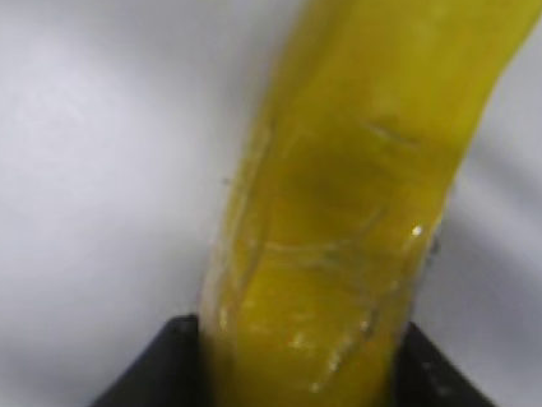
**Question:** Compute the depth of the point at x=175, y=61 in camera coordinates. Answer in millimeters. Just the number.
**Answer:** 142

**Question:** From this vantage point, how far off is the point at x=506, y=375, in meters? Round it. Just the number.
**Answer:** 0.17

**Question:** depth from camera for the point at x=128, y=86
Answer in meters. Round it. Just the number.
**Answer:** 0.14

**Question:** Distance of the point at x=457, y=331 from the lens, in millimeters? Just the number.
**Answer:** 164

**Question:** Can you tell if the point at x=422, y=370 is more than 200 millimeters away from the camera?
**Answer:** No

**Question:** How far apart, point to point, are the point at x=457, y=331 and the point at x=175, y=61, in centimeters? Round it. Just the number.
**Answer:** 10

